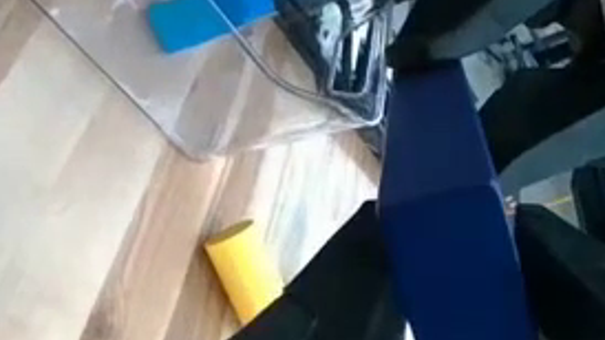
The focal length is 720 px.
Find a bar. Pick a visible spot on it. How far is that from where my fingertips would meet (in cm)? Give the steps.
Where the fingertips would meet: pixel (463, 230), depth: about 10.9 cm
Bar: pixel (451, 228), depth: about 8.7 cm
Forward = object depth - fingertip depth = 8.7 - 10.9 = -2.2 cm
Right of the fingertips: about -0.4 cm
Down from the fingertips: about -0.4 cm
Distance = sqrt(forward^2 + right^2 + down^2) = sqrt((-2.2)^2 + (-0.4)^2 + (-0.4)^2) = 2.3 cm
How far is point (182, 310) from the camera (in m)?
0.358
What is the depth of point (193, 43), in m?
0.414
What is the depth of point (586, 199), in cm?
23.4
